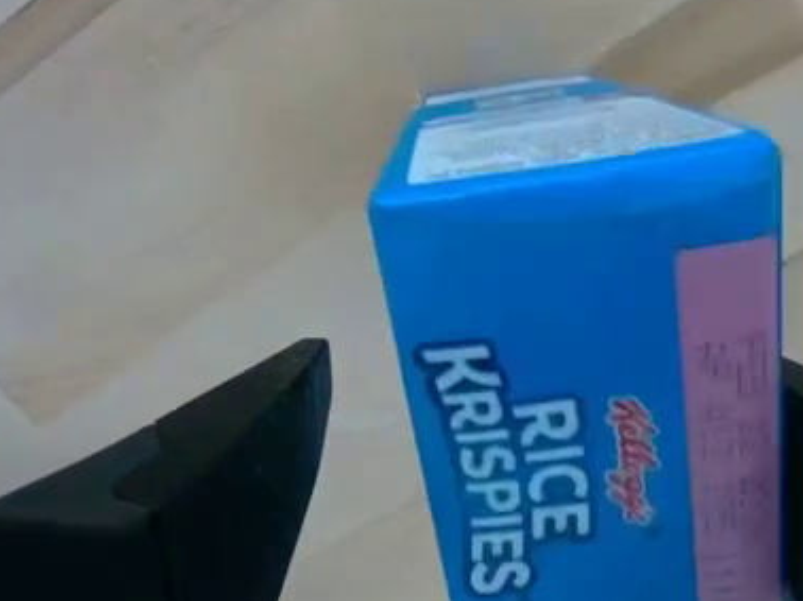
how far the upright blue cereal box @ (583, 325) from gripper fingers
Give it in millimetres. Format: JSON
=> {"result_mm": 35}
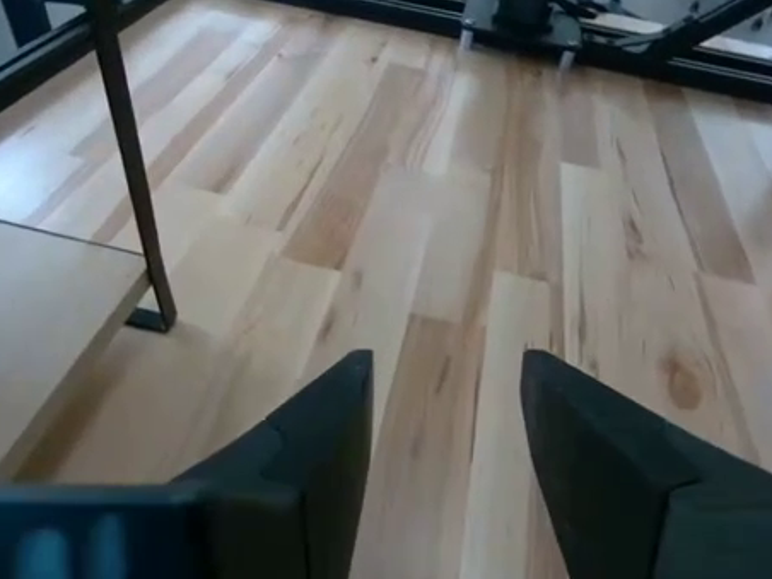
how far the black shelf post @ (128, 157) from gripper fingers
Give it in millimetres. Format: JSON
=> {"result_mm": 168}
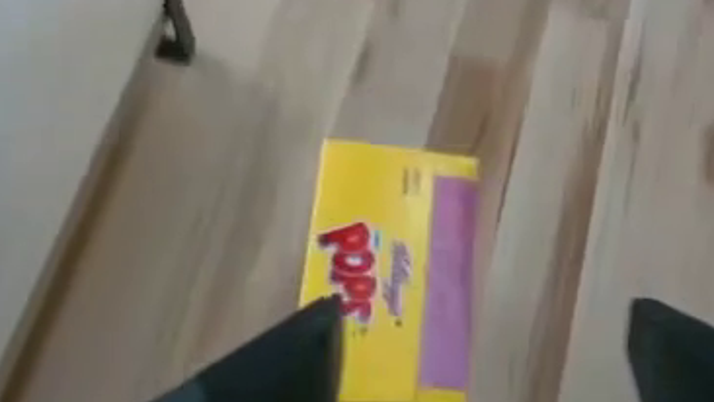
how far the yellow cereal box @ (395, 278) from gripper fingers
Give it in millimetres. Format: JSON
=> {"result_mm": 52}
